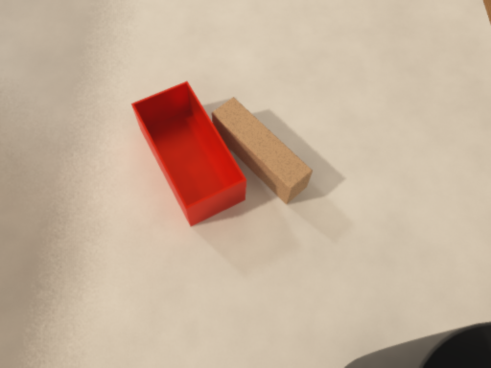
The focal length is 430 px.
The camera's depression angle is 65 deg.
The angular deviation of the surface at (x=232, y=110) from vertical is 90 deg.
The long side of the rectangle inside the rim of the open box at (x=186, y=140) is 9.5 cm.
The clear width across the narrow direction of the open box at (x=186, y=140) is 4.4 cm.
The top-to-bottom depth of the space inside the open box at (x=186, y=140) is 3.5 cm.
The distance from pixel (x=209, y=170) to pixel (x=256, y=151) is 4.7 cm.
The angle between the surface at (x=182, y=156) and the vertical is 90 deg.
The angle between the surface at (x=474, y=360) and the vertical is 1 deg.
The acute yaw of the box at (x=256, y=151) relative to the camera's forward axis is 46 deg.
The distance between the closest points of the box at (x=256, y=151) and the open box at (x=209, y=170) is 0.5 cm.
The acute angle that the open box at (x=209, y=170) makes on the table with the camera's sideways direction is 61 deg.
